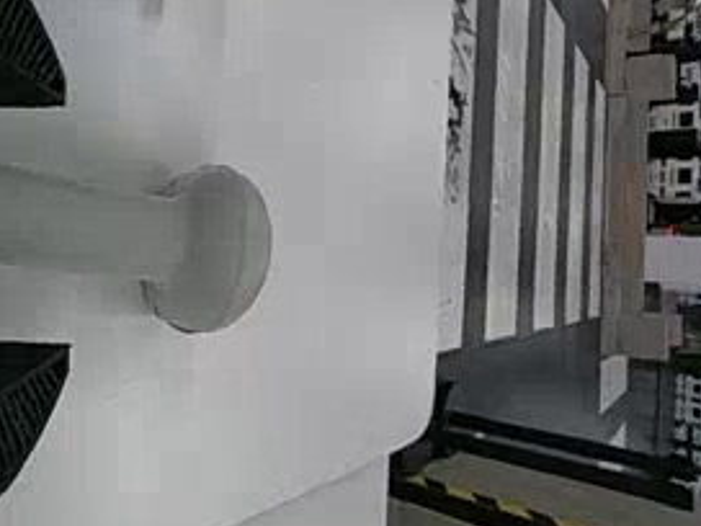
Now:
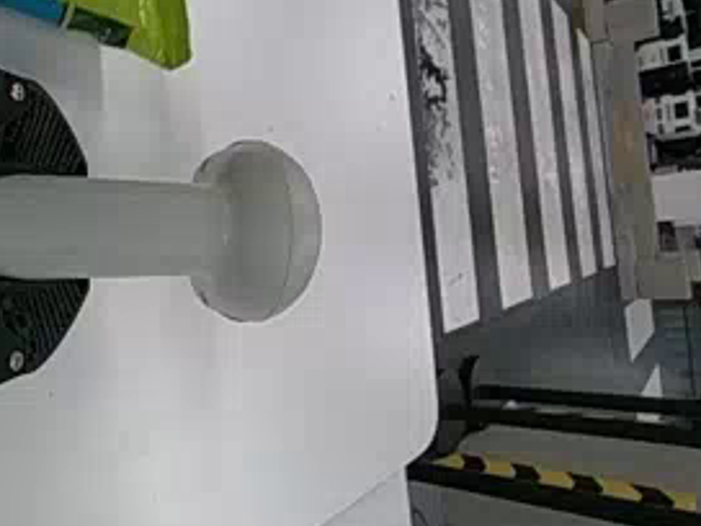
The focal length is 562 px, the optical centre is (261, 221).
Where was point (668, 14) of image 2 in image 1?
[686, 80]
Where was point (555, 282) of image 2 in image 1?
[539, 323]
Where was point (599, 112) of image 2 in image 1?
[605, 164]
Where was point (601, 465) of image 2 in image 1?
[559, 505]
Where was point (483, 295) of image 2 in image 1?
[468, 323]
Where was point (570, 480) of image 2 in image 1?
[528, 514]
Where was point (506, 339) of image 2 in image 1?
[483, 371]
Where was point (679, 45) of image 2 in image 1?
[691, 112]
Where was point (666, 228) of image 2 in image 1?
[651, 289]
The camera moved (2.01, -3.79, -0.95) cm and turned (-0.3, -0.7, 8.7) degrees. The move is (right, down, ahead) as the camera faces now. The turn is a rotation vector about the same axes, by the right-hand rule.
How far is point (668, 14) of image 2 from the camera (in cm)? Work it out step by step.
Same point in image 1: (686, 80)
Lens distortion: small
Corrected for the turn = (686, 80) rotated by (0.3, 0.7, -8.7) degrees = (671, 12)
Parallax in x = 671 - 668 = 3 px, too small to triangulate
Depth: about 725.1 cm
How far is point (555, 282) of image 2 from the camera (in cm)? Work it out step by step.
Same point in image 1: (539, 323)
Lens distortion: small
Corrected for the turn = (539, 323) rotated by (0.3, 0.7, -8.7) degrees = (559, 277)
Parallax in y = 277 - 282 = -5 px, too small to triangulate
Depth: about 369.1 cm
